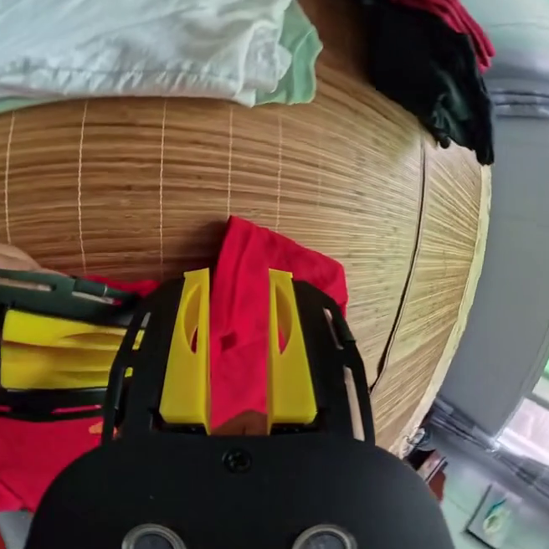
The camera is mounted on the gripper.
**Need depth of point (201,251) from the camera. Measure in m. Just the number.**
0.249

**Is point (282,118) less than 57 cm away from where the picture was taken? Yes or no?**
Yes.

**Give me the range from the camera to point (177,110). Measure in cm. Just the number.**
19.5

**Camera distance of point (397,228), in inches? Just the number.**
17.6

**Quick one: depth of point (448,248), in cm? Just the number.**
65.4

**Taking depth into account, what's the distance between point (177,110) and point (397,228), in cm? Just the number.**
43.3

